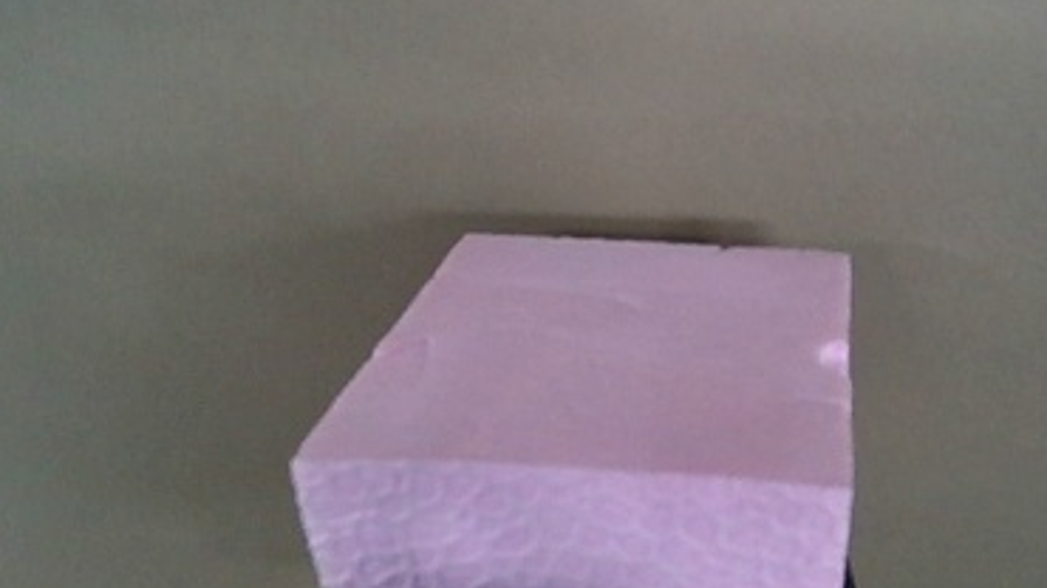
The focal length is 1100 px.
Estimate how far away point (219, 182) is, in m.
0.183
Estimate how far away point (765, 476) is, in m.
0.112
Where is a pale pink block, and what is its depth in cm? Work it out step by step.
Location: (575, 481)
Edges: (313, 548), (842, 574)
Size in pixels = √((842 - 313)² + (574 - 548)²) = 530 px
Actual size ≈ 5.7 cm
Distance from the camera = focal length · actual size / size in pixels = 1100 · 5.7 / 530 = 11.8 cm
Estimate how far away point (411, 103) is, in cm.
17.9
